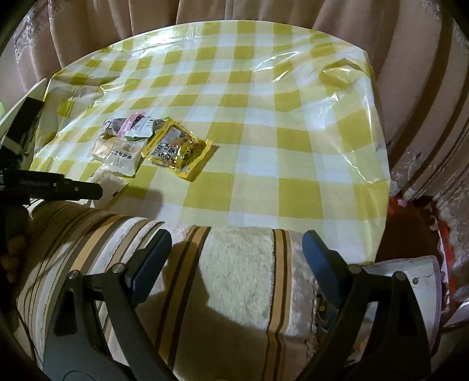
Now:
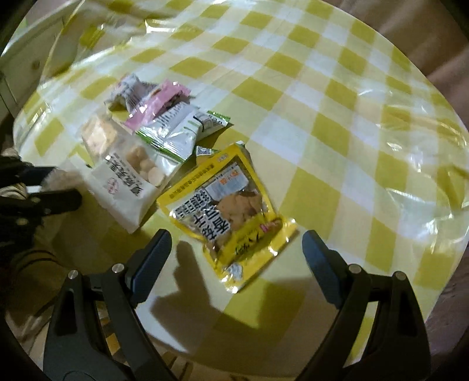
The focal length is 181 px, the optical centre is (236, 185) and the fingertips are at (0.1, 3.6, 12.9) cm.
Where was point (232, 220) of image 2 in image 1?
[176, 146]
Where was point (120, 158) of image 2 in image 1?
[118, 149]
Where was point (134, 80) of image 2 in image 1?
[112, 119]
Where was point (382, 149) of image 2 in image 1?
[276, 92]
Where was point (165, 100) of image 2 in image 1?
[133, 120]
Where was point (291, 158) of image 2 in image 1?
[208, 120]
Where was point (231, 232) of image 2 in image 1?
[177, 151]
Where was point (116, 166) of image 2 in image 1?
[117, 152]
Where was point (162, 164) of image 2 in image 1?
[139, 144]
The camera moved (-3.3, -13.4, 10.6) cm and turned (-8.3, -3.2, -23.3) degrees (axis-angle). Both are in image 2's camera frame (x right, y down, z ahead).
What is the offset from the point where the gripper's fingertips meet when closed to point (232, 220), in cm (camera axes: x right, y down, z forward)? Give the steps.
Same point in image 1: (176, 146)
Lens distortion: small
Corrected for the turn = (176, 146) rotated by (8.3, 3.2, 23.3) degrees = (210, 99)
Shift in y = 99 - 220 = -121 px
Pixels from centre = 99 - 185 = -86 px
Depth = (focal length × move down - pixels from centre × move ahead) / shift = (181 × (-13.4) - (-86) × 10.6) / (-121) = (-2425.4 - (-911.6)) / (-121) = -1513.8 / (-121) = 12.5 cm
Right of the camera = (x - centre x) × depth / focal length = (232 - 236) × 12.5 / 181 = -0.3 cm
Down from the camera = (y - centre y) × depth / focal length = (220 - 185) × 12.5 / 181 = 2.4 cm
From the fingertips = (right, down, depth) - fingertips = (-0.3, 2.4, 12.5) - (0.1, 3.6, 12.9) = (-0.4, -1.2, -0.4) cm
Between the fingers? maybe
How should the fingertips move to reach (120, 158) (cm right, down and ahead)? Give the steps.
Same point in image 1: (118, 149)
Lens distortion: too large to triangulate
Depth by eye ≈ 12.7 cm
Right of the camera ≈ -9.7 cm
Down from the camera ≈ -2.2 cm
From the fingertips = (right, down, depth) - fingertips = (-9.7, -2.2, 12.7) - (0.1, 3.6, 12.9) = (-9.8, -5.8, -0.2) cm
Between the fingers? no
